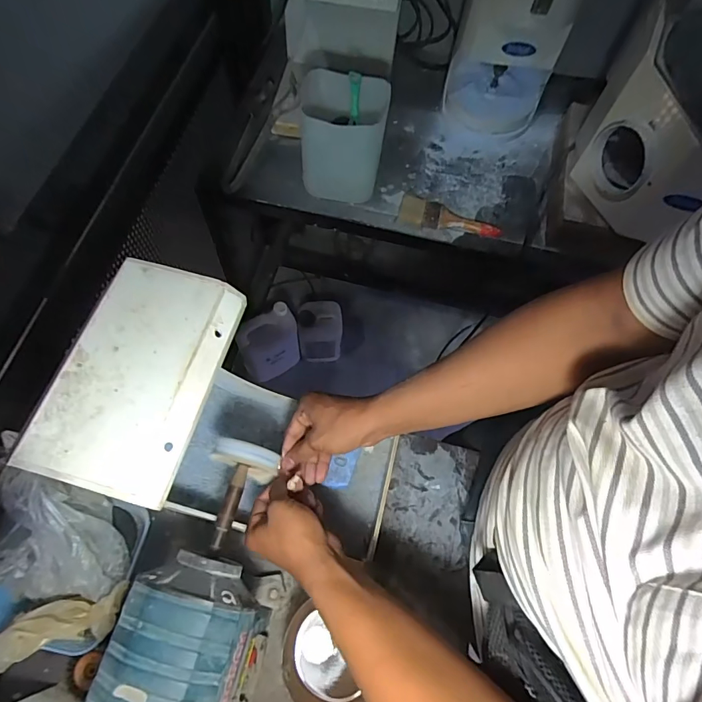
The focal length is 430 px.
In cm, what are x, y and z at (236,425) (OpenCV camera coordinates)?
(-17.4, 11.3, 64.5)

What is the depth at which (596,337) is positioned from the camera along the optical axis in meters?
0.387

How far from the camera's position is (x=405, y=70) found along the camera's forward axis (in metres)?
1.042

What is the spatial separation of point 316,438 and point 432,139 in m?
0.766

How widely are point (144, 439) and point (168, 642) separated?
209 millimetres

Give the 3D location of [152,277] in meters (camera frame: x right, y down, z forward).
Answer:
(-0.171, -0.063, 0.371)

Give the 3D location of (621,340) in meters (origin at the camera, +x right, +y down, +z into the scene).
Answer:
(0.232, -0.008, 0.380)

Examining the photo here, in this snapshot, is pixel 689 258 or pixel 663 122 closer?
pixel 689 258

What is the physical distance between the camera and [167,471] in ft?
1.039

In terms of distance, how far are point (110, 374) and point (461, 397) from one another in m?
0.322

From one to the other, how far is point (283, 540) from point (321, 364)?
3.529 ft

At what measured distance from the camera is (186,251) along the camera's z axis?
3.617ft

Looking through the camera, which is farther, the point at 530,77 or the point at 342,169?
the point at 530,77

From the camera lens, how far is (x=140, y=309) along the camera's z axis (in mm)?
358

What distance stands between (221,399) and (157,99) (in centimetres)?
57.5

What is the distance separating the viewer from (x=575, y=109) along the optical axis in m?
0.903

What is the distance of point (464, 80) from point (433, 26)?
9.83 inches

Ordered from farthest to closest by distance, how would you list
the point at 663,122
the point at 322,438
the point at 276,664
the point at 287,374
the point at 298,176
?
1. the point at 287,374
2. the point at 298,176
3. the point at 663,122
4. the point at 276,664
5. the point at 322,438

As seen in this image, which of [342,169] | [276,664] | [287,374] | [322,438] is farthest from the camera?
[287,374]

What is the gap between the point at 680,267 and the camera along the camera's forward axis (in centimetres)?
31.1

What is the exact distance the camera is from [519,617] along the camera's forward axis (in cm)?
34.8

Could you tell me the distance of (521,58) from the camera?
0.872 meters

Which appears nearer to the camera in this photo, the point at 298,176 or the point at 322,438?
the point at 322,438
